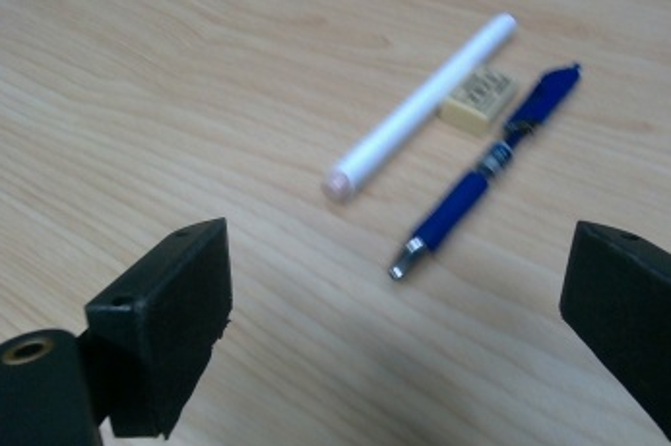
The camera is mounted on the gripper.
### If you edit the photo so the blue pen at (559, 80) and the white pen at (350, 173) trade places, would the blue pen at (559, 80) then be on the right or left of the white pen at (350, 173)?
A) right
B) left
B

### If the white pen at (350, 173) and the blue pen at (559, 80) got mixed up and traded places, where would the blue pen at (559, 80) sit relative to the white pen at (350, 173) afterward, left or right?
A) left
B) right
A

